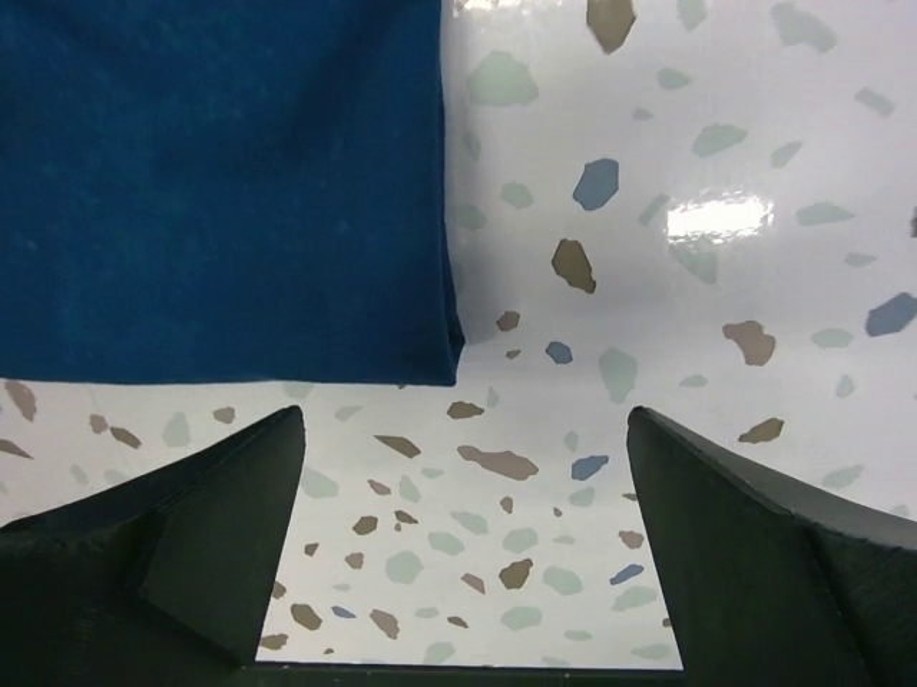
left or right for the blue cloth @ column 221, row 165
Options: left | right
left
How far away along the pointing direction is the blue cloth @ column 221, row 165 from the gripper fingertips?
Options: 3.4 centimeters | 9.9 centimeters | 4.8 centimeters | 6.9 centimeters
6.9 centimeters
